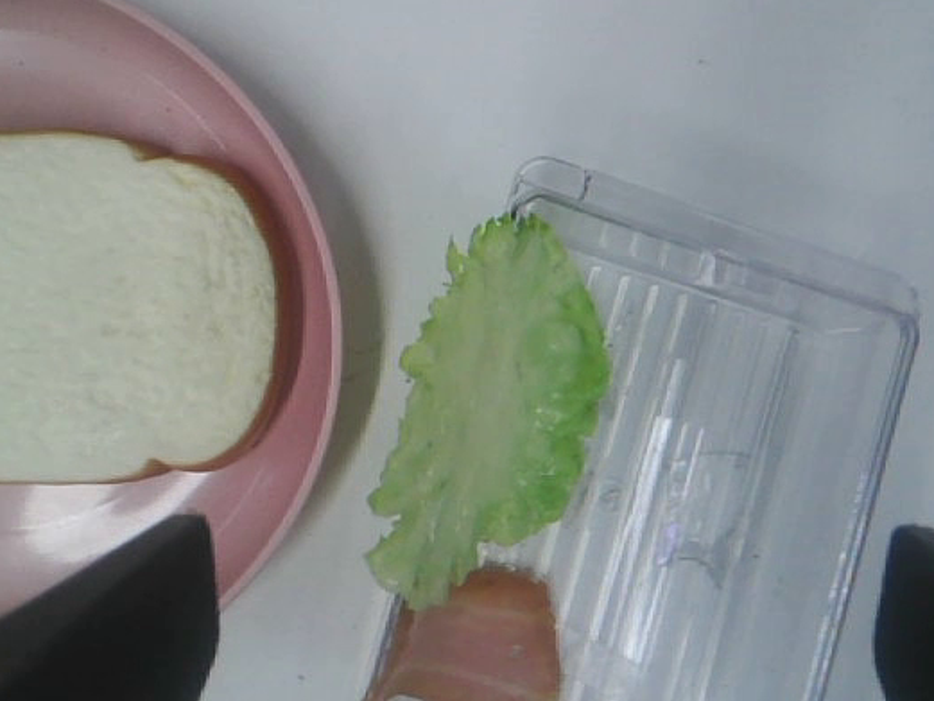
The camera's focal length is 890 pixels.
[request] Robot, how far up or down in your own frame do you need to shift to line up with the pink plate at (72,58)?
A. 5.8 cm up
B. 5.8 cm down
[reply] A
[request] fingertips to the pink plate, forward component along the tool axis only?
A. 53.8 cm
B. 31.4 cm
C. 18.4 cm
[reply] C
[request] What depth does the camera see the bread slice at?
A. 25.9 cm
B. 47.0 cm
[reply] A
